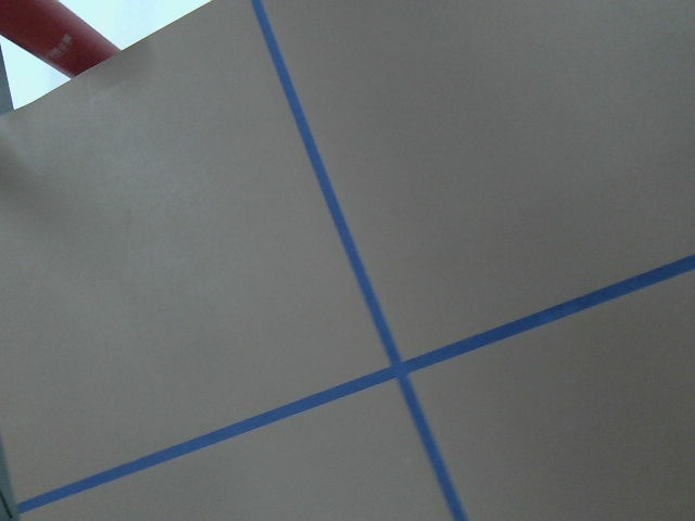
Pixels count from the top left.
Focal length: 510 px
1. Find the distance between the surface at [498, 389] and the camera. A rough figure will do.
0.38 m
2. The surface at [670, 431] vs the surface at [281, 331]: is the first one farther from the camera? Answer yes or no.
no
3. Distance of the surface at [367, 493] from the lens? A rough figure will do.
0.39 m
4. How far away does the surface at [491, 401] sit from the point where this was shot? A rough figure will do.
0.38 m
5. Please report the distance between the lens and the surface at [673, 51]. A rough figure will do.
0.38 m
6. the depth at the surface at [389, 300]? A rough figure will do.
0.41 m
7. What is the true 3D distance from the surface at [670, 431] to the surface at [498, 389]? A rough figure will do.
0.12 m
